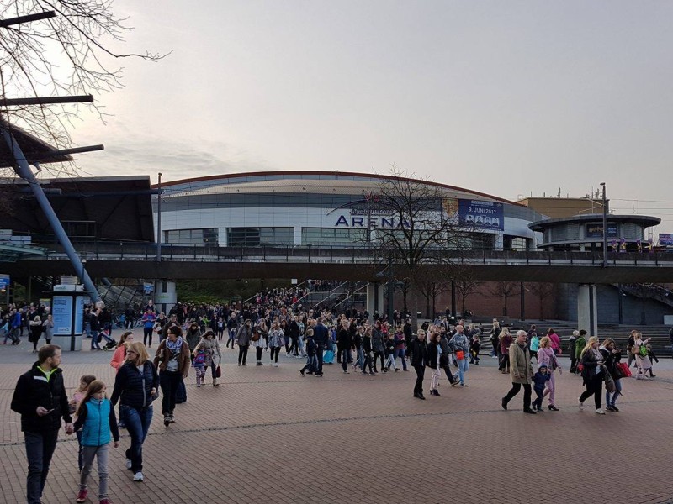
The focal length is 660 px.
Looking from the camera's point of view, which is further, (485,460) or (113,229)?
(113,229)

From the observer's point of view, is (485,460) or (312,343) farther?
(312,343)

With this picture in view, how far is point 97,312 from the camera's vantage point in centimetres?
2703

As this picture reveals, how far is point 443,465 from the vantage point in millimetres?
8977

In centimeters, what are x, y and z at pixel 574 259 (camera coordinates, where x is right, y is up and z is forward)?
(1987, -67, 5516)

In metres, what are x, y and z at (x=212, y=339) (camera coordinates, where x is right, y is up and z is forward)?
(-2.94, -2.08, 15.63)

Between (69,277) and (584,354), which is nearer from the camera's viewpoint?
(584,354)

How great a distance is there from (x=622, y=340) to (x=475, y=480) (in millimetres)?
43392

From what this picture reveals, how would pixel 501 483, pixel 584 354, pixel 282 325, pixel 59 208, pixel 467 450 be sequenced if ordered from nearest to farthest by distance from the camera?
pixel 501 483 < pixel 467 450 < pixel 584 354 < pixel 282 325 < pixel 59 208

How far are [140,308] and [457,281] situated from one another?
79.2 feet

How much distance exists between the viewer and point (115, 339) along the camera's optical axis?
30.7 meters

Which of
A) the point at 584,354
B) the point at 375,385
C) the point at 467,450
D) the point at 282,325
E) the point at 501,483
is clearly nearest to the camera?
the point at 501,483

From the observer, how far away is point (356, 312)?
51844mm

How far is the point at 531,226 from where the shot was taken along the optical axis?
79.6 m

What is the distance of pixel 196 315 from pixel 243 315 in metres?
10.2

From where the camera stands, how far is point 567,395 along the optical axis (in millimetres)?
16469

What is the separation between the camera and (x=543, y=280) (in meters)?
57.5

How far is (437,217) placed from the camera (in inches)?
2638

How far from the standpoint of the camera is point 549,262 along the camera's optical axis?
5503 centimetres

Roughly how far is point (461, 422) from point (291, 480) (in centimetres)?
509

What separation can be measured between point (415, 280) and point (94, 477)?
29.9 meters

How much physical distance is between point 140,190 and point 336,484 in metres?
51.4

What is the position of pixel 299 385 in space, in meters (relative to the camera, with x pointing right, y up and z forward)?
(-0.94, -3.44, 16.89)
